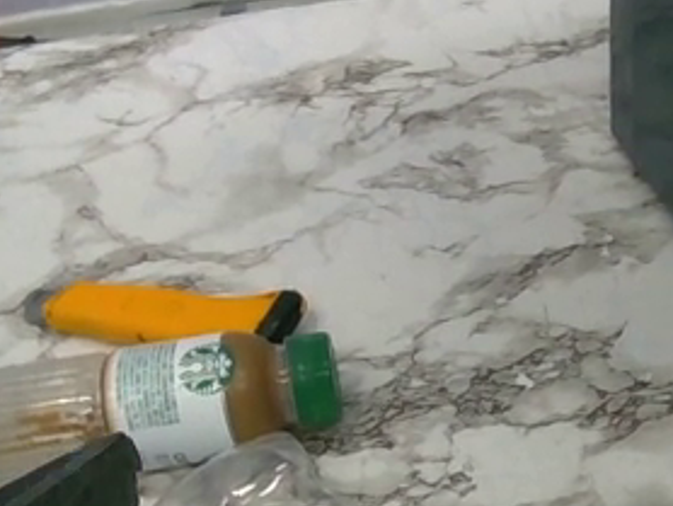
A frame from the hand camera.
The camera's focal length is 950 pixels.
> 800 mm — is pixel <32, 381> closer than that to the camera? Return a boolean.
true
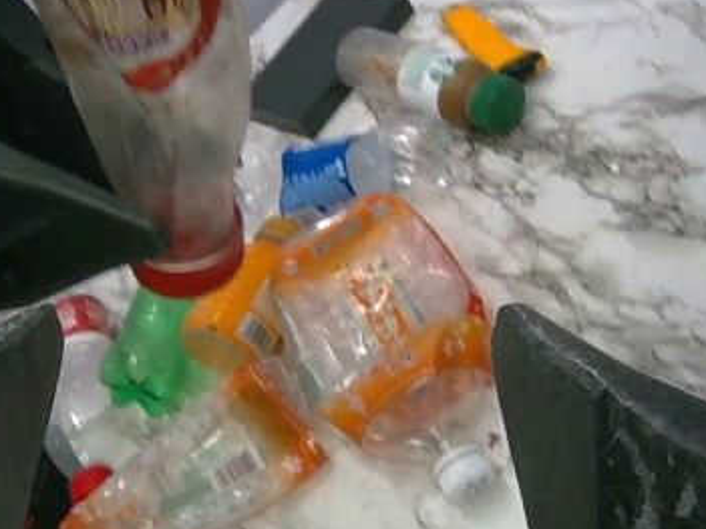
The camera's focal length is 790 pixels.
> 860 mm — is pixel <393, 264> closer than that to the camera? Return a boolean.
true
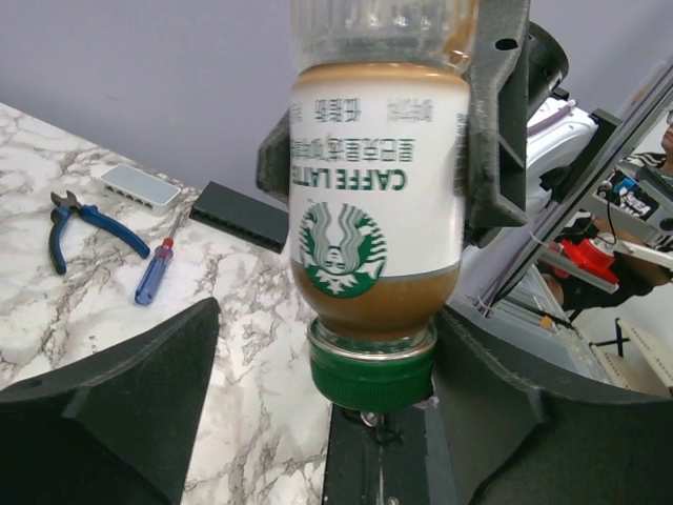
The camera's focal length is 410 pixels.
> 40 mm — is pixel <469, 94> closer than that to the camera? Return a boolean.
false
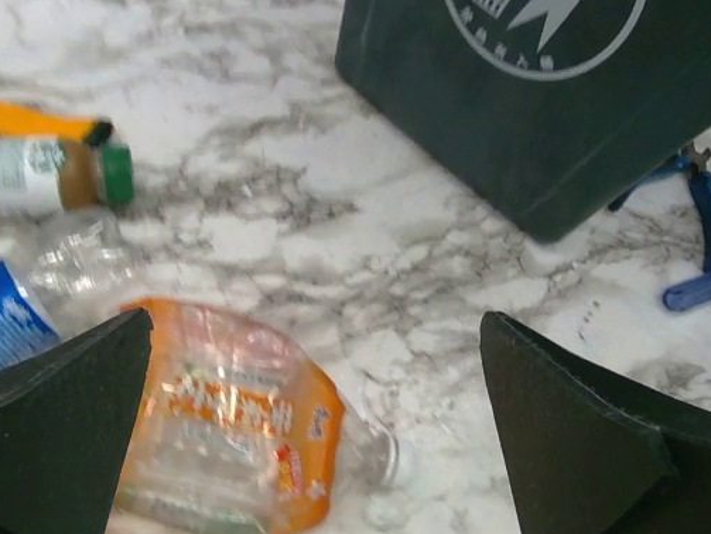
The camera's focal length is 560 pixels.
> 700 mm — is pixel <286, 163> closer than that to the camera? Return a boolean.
true
